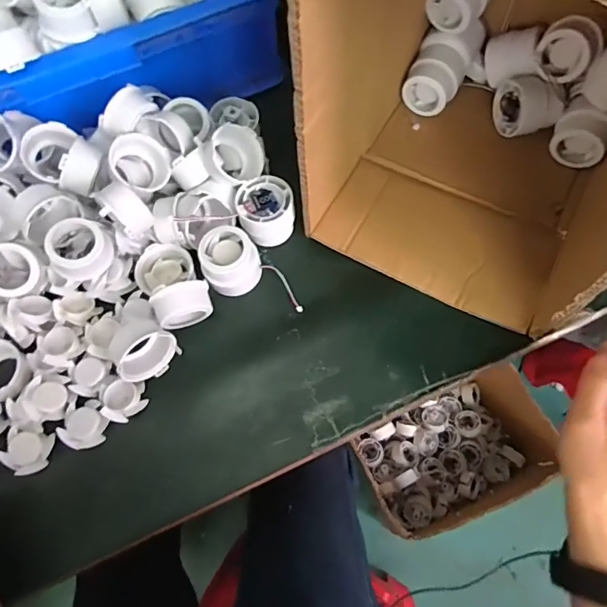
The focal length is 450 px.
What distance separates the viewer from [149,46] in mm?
428

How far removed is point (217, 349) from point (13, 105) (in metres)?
0.289

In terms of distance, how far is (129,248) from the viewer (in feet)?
1.422

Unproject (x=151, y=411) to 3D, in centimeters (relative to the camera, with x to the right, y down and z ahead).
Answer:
(-13.5, 9.6, 40.3)

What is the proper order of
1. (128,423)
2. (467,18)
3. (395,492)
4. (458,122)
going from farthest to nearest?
1. (395,492)
2. (458,122)
3. (467,18)
4. (128,423)

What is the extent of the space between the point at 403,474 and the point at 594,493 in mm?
647

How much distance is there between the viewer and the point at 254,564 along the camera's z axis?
55.8 cm

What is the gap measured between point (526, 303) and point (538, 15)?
29.3 centimetres

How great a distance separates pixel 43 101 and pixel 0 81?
0.119ft

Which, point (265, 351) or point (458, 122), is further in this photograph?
point (458, 122)

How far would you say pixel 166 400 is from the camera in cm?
40.7

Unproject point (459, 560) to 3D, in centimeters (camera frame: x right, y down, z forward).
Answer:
(32.9, 54.1, 95.7)

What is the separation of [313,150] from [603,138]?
29.7cm

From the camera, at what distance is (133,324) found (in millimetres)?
389

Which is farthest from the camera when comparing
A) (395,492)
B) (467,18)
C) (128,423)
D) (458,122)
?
(395,492)

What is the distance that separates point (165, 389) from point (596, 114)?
0.481 metres

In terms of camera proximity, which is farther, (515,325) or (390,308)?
(390,308)

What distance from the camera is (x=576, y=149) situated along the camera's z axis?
1.476 ft

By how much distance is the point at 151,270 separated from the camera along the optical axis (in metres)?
0.439

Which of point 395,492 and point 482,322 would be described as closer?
point 482,322

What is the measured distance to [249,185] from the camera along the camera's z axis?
17.09 inches

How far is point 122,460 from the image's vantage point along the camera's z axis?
387mm

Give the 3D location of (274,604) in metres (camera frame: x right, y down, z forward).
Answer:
(-0.032, 0.338, 0.509)
